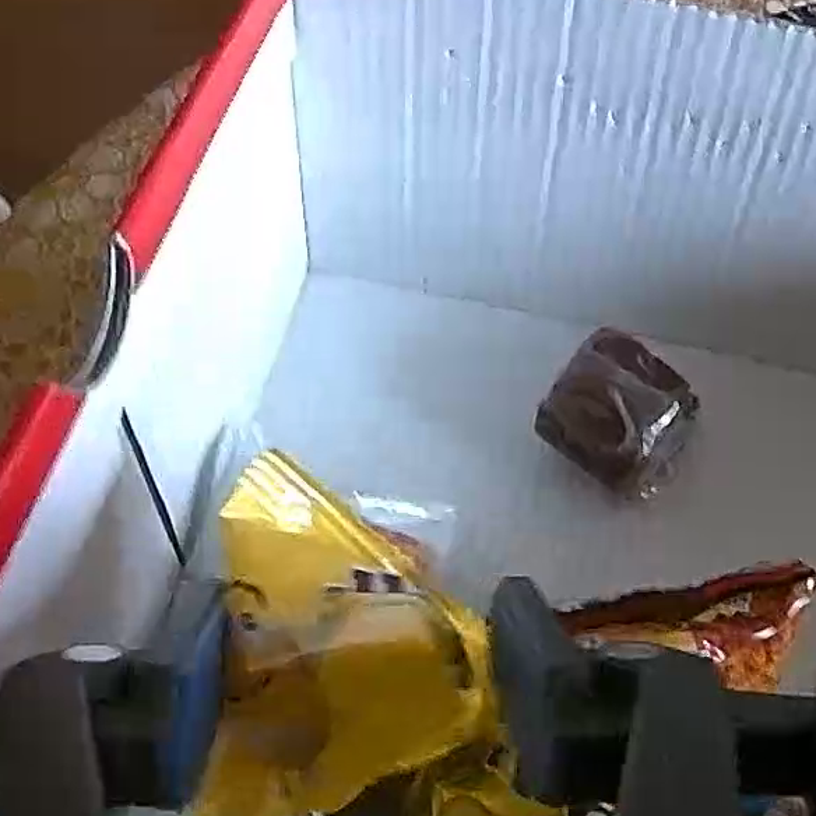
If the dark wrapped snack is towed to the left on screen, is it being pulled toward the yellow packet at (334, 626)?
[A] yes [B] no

[A] yes

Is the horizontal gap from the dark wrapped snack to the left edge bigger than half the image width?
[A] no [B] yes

[B] yes

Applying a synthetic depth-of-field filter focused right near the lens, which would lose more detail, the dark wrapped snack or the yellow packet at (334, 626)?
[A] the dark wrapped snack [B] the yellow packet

[A] the dark wrapped snack

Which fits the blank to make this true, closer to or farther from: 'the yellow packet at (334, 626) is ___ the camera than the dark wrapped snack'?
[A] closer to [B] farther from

[A] closer to

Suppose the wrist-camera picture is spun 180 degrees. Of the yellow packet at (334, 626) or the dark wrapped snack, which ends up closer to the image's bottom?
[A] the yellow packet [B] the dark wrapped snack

[B] the dark wrapped snack

